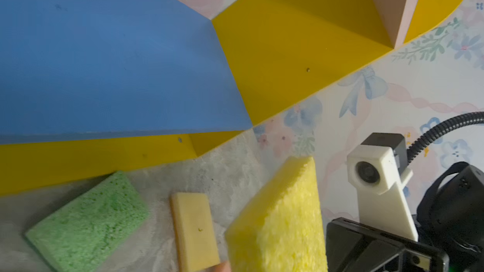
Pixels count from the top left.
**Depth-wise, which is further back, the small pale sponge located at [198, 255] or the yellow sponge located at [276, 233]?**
the small pale sponge

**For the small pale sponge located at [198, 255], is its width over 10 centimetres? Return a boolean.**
false

